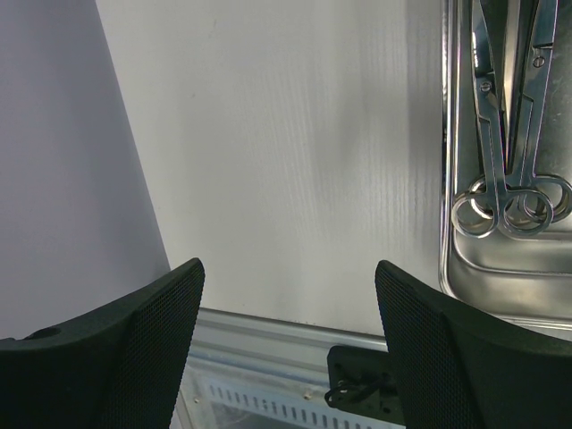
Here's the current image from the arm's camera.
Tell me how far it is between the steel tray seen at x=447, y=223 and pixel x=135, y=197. 0.272 meters
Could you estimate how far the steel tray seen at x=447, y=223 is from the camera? 0.225 meters
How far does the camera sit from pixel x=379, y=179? 0.234 meters
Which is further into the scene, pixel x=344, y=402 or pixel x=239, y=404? pixel x=239, y=404
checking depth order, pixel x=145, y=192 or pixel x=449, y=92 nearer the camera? pixel x=449, y=92
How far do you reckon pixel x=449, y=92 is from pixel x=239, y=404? 0.368 meters
